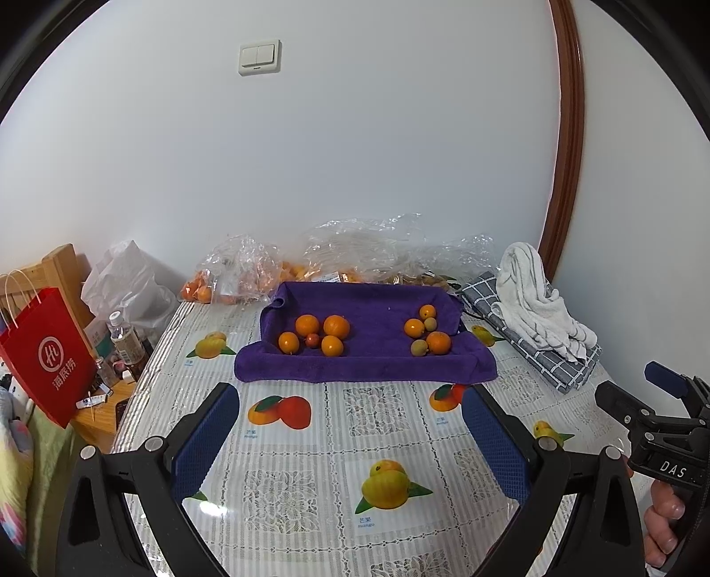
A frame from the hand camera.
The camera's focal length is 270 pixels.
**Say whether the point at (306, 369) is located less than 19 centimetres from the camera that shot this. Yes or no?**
no

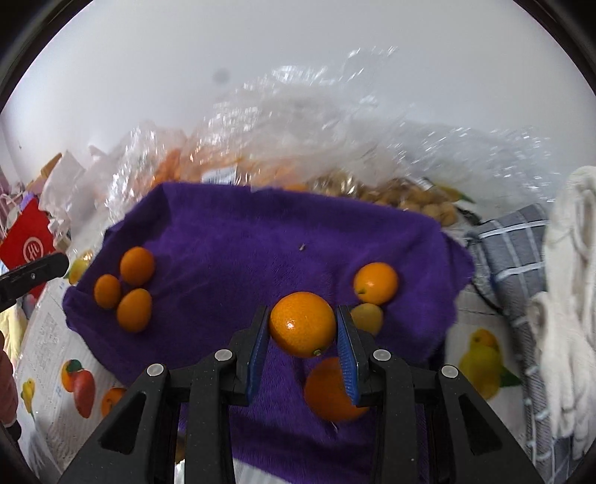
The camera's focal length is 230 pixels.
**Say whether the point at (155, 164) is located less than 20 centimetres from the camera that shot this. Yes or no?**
no

